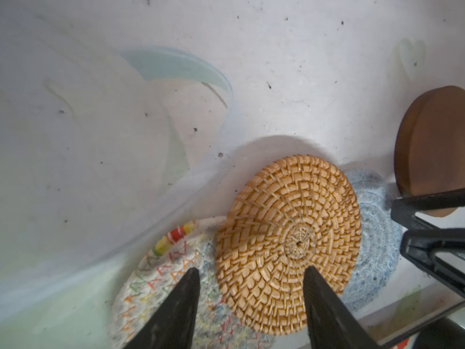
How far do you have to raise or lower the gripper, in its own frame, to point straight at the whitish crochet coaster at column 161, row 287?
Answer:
Seen from the wrist camera, the whitish crochet coaster at column 161, row 287 sits off the gripper axis vertically, at 1.6 cm down.
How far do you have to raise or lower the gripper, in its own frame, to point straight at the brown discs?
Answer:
Seen from the wrist camera, the brown discs sit off the gripper axis vertically, at 2.8 cm up.
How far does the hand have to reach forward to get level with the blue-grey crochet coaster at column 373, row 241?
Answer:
Along where the gripper points, the separation between its tips and the blue-grey crochet coaster at column 373, row 241 is 5.6 cm.
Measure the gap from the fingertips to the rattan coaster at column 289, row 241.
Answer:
Right now, the rattan coaster at column 289, row 241 is 4.0 cm from the gripper tips.
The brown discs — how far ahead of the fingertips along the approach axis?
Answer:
To be level with the brown discs, the gripper must still advance 9.7 cm.
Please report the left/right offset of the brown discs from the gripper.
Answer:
The lateral move that lines the hand up with the brown discs is 16.5 cm to the right.
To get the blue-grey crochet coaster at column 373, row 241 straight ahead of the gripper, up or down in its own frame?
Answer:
In the gripper's own frame, the vertical direction toward the blue-grey crochet coaster at column 373, row 241 is down.
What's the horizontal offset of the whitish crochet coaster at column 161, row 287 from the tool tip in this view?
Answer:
The arm's lateral step to align the jaws with the whitish crochet coaster at column 161, row 287 is 4.9 cm to the left.
